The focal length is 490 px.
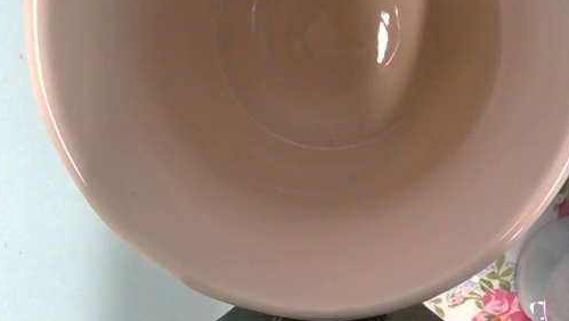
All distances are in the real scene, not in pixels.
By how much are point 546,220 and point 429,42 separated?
0.503 ft

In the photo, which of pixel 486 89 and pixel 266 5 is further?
pixel 266 5

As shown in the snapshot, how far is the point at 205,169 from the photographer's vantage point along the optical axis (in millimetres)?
113

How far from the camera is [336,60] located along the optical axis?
0.142m

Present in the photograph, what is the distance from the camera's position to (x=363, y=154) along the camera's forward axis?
0.134 meters

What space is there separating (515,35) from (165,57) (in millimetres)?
76

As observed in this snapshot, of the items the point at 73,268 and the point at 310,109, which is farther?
the point at 73,268

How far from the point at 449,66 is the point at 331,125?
0.037 meters

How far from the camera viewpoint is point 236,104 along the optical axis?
0.450 ft

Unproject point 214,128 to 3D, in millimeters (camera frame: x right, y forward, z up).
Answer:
(-17, 125, 8)

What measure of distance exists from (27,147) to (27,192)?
0.076 ft

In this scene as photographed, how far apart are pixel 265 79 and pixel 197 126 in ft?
0.099

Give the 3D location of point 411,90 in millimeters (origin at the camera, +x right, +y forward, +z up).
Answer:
(35, 134, 19)

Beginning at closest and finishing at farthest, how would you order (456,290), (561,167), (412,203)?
(561,167)
(412,203)
(456,290)

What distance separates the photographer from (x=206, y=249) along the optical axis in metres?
0.094

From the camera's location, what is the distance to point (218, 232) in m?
0.099

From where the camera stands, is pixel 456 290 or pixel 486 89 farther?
pixel 456 290

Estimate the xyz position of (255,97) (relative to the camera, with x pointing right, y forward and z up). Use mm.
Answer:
(-8, 140, 17)

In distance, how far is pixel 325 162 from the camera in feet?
0.439

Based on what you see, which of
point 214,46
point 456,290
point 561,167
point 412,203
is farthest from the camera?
point 456,290

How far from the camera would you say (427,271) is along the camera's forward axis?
0.284 ft

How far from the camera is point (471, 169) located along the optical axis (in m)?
0.099

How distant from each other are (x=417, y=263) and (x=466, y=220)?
1.3cm
